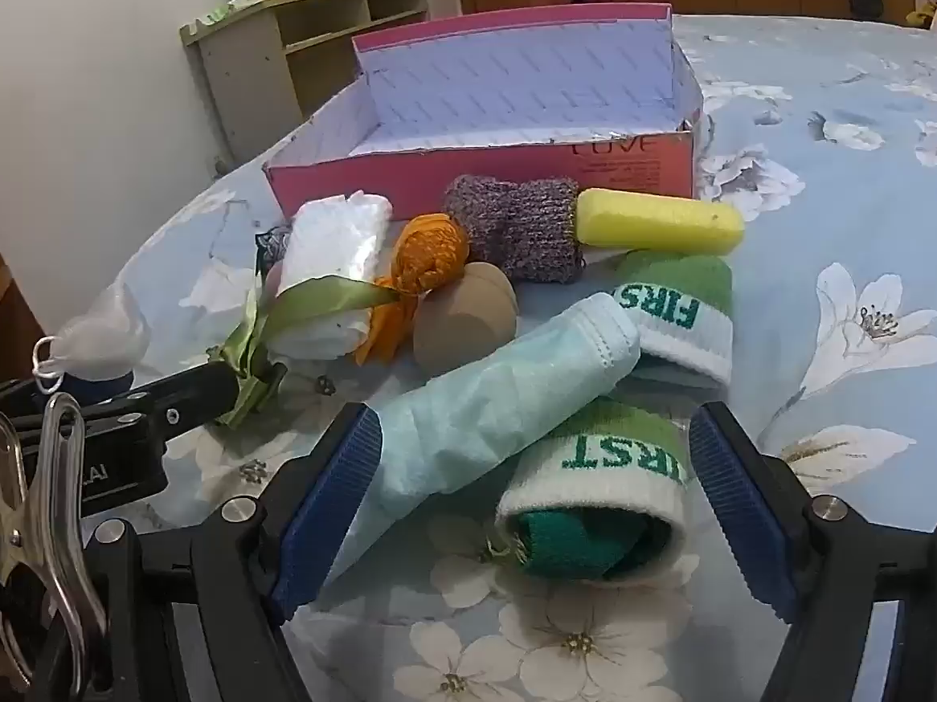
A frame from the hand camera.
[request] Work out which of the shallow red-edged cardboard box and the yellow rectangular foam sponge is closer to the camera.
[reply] The yellow rectangular foam sponge.
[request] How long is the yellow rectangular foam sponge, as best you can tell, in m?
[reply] Roughly 0.073 m.
